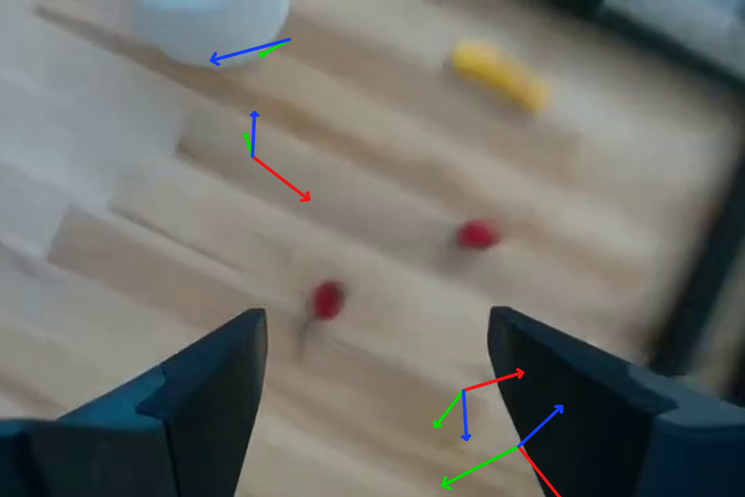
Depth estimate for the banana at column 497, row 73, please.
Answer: Approx. 29.6 centimeters.
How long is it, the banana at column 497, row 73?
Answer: Approx. 7.2 centimeters.
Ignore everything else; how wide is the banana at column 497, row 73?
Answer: Approx. 2.3 centimeters.
